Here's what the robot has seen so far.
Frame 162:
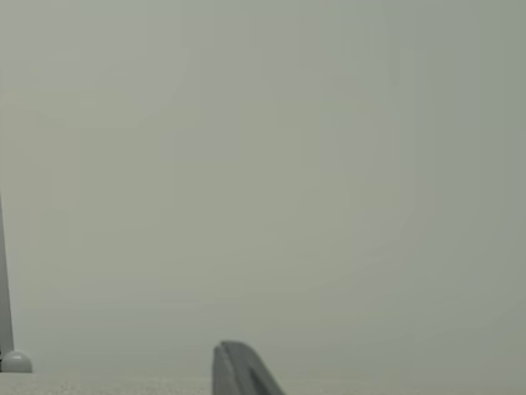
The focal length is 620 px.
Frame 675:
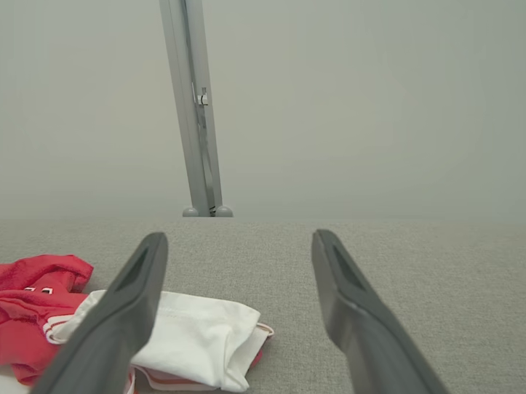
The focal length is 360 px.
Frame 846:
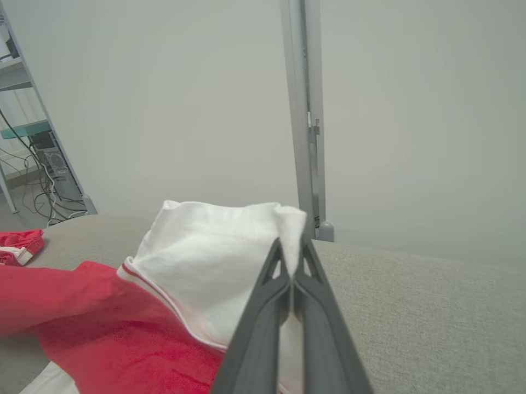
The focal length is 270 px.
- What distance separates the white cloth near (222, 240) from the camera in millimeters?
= 134
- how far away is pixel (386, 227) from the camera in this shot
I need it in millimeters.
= 613
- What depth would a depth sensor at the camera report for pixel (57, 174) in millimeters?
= 1614
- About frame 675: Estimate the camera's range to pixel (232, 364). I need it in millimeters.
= 236
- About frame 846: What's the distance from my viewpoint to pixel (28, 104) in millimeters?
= 1721
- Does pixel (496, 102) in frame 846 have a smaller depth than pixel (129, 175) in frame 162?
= Yes.
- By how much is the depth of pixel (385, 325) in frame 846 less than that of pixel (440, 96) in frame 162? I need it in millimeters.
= 461
